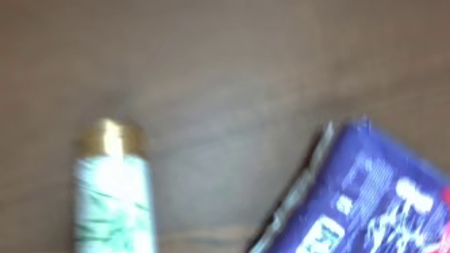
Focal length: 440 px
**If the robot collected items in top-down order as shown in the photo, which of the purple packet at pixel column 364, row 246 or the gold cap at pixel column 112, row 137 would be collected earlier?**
the gold cap

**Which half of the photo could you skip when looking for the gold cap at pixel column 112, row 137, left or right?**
right

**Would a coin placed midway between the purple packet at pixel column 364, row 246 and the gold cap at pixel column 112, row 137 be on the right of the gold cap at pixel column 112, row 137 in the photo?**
yes

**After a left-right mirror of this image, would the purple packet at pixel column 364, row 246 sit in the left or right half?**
left

